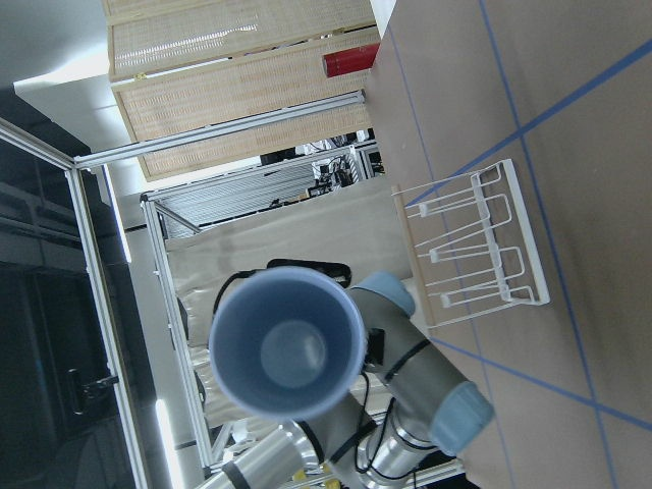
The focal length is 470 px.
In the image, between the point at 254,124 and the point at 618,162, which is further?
the point at 254,124

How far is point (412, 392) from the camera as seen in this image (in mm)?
544

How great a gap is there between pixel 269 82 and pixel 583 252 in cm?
147.6

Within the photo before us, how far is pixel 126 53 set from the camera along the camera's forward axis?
5.901 ft

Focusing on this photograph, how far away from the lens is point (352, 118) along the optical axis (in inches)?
71.05

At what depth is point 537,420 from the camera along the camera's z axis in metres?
0.744

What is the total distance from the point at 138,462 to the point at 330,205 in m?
0.952

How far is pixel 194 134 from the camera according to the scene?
4.861 ft

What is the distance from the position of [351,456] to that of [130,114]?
1600 millimetres

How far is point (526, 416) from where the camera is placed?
77.9 centimetres

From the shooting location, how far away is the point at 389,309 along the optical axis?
23.07 inches

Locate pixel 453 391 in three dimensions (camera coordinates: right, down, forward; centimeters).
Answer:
(14.4, 16.8, 53.2)

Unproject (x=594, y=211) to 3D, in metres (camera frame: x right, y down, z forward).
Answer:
(0.300, -0.035, 0.525)

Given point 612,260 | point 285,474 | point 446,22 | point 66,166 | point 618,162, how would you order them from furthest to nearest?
point 66,166 → point 446,22 → point 285,474 → point 612,260 → point 618,162

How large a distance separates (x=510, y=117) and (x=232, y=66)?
1369 mm

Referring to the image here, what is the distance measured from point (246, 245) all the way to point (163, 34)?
36.28 inches

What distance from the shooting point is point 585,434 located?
62.6cm

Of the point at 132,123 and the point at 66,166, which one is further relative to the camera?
the point at 132,123

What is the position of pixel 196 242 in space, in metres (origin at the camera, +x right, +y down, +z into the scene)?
(-0.444, 0.000, 1.606)

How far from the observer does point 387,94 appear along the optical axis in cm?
115.3

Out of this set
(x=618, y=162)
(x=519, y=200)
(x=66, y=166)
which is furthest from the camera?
(x=66, y=166)

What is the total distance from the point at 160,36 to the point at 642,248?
72.34 inches

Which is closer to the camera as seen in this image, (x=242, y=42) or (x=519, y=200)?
(x=519, y=200)
